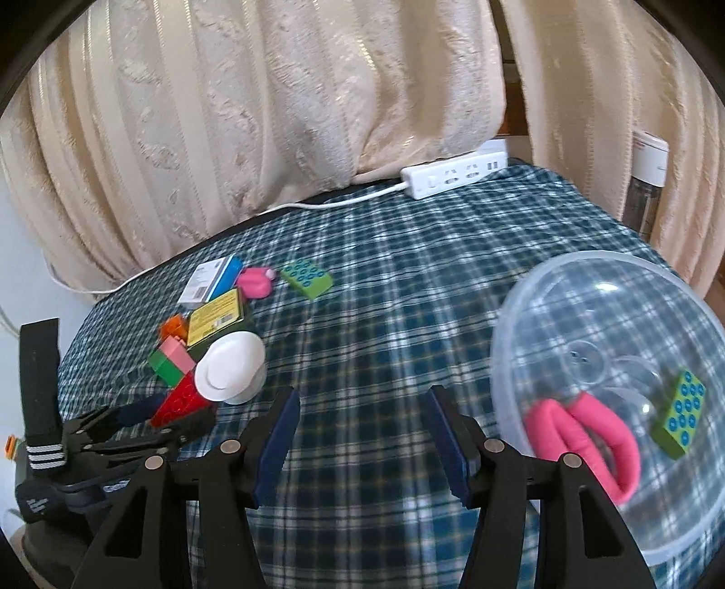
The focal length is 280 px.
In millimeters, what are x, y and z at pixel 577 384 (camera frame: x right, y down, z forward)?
(137, 42, 137)

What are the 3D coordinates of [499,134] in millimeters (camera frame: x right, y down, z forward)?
(261, -357, 407)

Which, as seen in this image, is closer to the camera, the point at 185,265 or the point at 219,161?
the point at 219,161

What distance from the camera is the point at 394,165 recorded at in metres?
0.376

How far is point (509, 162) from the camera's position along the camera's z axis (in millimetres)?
427

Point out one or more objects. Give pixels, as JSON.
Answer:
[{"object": "clear bowl", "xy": [589, 281]}, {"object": "pink ring", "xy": [585, 435]}, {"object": "green brick", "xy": [680, 419]}]

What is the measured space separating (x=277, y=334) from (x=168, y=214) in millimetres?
450

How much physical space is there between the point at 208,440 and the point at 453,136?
0.432 metres

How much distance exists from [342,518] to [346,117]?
0.452 meters

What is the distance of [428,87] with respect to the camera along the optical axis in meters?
0.299

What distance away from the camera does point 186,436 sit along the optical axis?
14.6 cm

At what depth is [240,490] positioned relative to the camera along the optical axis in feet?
0.198

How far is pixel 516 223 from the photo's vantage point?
10.80 inches

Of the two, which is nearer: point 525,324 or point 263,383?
point 525,324

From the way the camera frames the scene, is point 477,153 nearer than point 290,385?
No

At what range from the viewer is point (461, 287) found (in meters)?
0.224

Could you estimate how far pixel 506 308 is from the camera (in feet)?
0.515

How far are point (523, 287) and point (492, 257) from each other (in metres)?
0.086
